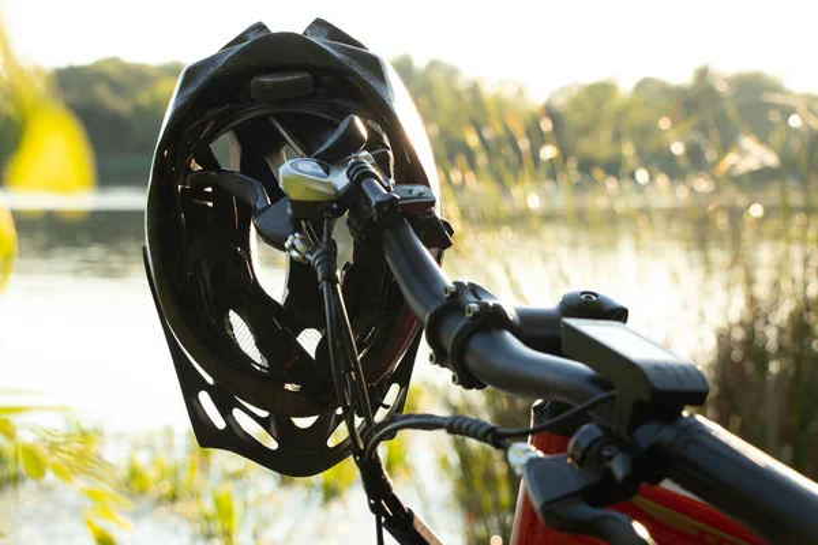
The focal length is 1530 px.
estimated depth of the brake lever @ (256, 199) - 993 mm
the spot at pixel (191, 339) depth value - 1083 mm
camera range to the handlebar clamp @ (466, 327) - 773 mm
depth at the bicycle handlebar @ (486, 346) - 767 mm
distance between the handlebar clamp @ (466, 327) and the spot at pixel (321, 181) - 143 mm
